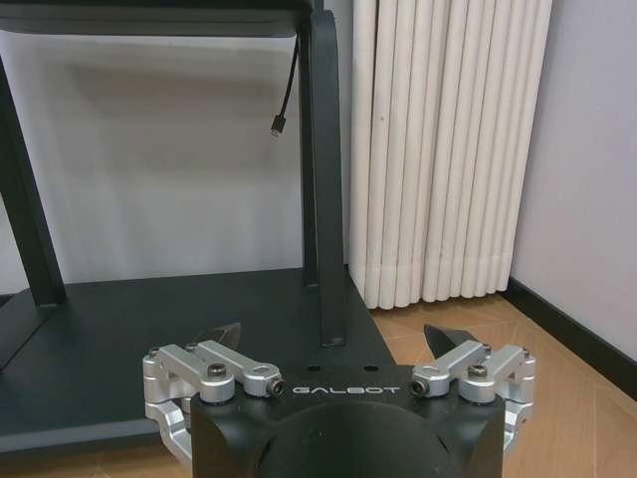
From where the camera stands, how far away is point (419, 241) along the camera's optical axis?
82.7cm

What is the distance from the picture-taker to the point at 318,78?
1.802 feet

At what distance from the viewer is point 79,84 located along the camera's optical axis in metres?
0.733

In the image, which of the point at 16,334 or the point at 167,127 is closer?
the point at 16,334

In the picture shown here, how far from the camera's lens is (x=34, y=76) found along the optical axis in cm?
71.5

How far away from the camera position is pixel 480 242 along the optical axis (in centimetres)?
85.2

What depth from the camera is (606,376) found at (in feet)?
2.246

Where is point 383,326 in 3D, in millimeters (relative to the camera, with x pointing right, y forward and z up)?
(154, 845, -182)

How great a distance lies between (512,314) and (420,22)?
64.4cm

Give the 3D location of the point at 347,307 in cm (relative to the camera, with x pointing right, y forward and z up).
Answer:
(6.7, 74.5, -12.4)

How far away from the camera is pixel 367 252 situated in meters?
0.816

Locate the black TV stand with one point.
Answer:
[179, 339]

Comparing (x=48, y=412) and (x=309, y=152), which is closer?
(x=48, y=412)

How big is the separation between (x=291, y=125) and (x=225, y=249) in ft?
1.046

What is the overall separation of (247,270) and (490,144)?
1.969 ft

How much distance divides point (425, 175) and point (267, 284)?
39.7 cm

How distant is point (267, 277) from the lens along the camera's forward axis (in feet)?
2.847

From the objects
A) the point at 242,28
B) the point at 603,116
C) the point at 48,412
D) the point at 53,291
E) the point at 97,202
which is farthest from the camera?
the point at 97,202
